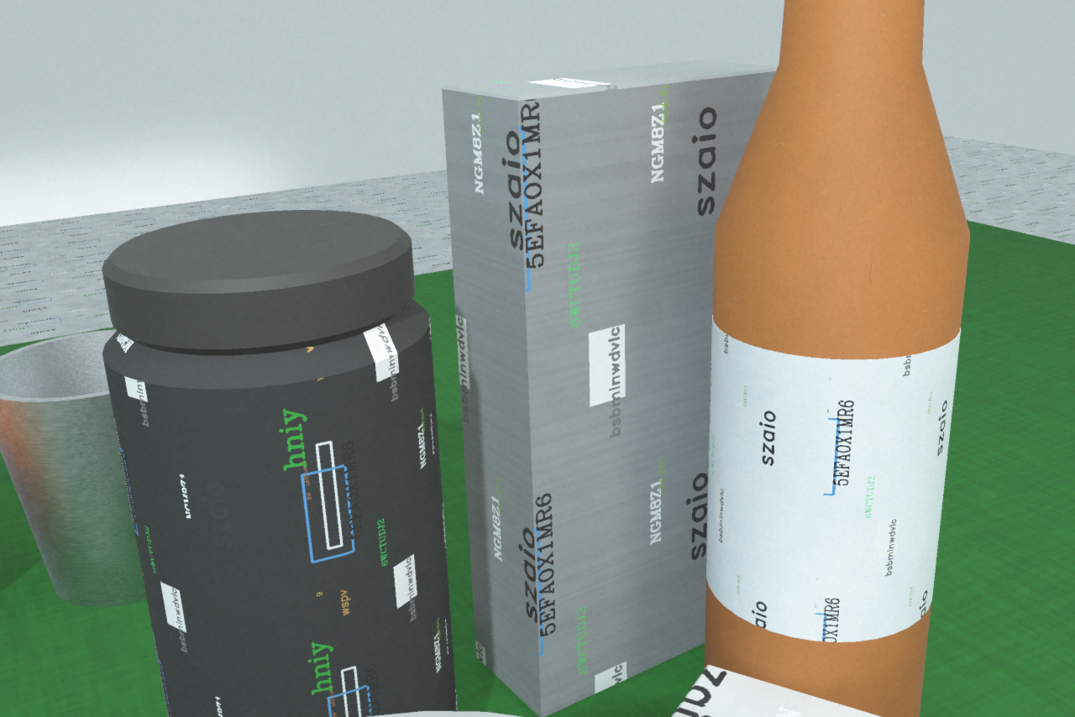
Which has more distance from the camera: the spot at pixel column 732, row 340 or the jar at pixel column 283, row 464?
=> The more distant is the spot at pixel column 732, row 340.
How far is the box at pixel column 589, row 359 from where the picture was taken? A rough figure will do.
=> About 283 millimetres.
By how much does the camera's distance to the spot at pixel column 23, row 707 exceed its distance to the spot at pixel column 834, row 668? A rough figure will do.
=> It's 47 millimetres deeper.
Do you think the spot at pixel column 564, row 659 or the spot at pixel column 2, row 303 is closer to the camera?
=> That would be the spot at pixel column 564, row 659.
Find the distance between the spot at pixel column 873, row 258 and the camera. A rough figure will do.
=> Its depth is about 239 millimetres.
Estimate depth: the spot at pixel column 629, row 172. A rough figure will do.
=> Its depth is about 274 millimetres.
